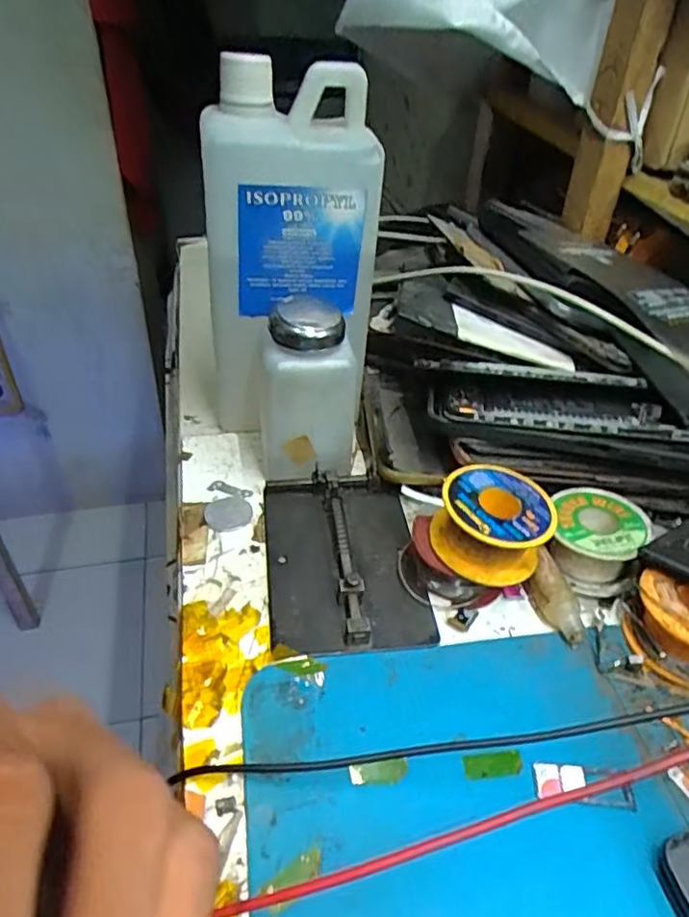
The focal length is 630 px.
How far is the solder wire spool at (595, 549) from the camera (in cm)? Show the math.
Opposite edges: (600, 489), (600, 598)
Real size ~ 5.9 cm
Size in pixels = 598 - 489 = 109 px
Depth = focal length * real size / size in pixels = 630 * 5.9 / 109 = 34.1 cm
